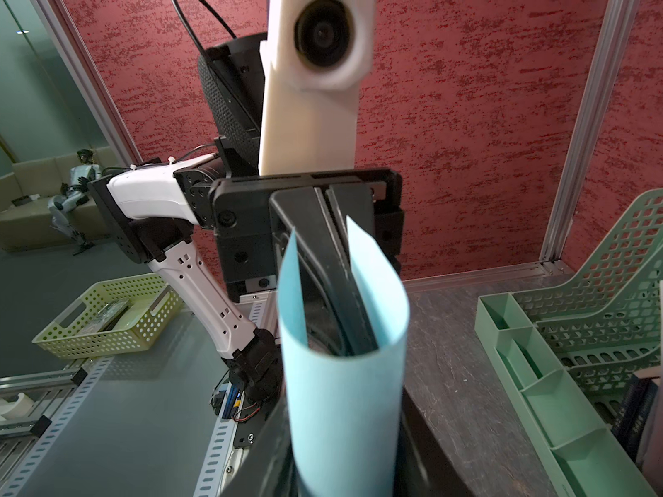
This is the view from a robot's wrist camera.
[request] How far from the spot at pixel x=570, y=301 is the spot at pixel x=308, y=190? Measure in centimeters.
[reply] 67.0 centimeters
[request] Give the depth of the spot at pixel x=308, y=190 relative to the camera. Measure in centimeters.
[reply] 12.2 centimeters
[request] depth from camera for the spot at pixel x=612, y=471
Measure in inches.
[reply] 13.9 inches
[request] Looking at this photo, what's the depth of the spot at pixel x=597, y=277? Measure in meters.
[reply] 0.520 meters
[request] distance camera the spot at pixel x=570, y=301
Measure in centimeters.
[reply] 55.2 centimeters
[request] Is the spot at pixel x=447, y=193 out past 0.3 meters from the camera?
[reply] yes
